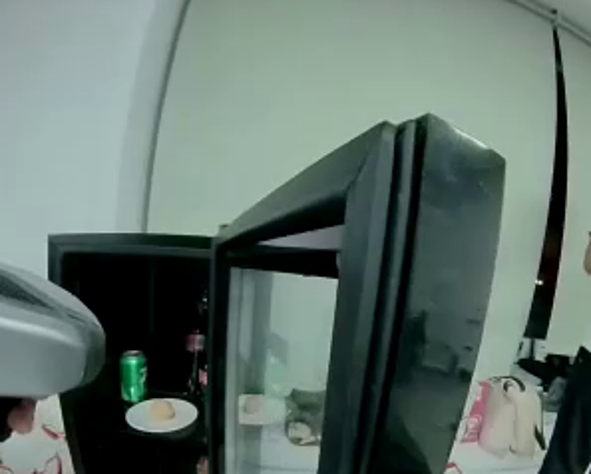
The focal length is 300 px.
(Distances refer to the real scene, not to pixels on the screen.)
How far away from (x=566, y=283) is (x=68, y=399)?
1894 mm

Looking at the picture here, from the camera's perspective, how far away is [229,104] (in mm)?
1183

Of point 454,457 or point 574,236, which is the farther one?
point 574,236

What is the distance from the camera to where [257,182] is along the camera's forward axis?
3.816 ft

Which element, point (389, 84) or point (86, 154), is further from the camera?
point (389, 84)

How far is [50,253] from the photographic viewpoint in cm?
47.4

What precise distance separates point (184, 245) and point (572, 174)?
5.585ft

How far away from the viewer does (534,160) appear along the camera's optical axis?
3.961 feet

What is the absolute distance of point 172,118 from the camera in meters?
1.173

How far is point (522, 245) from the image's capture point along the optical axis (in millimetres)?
1192

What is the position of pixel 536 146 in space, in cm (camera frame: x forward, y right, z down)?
(121.1, 108.2, -49.2)

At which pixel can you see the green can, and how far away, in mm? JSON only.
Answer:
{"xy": [136, 375], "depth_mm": 609}

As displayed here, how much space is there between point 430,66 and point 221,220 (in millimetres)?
1072

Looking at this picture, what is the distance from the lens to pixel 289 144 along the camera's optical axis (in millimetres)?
1179

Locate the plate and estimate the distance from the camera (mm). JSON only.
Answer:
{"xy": [158, 415], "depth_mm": 547}

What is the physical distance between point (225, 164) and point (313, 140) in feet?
1.105

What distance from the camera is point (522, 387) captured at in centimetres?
100.2

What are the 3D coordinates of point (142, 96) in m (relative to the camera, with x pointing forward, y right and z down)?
(1.063, -0.545, -0.535)
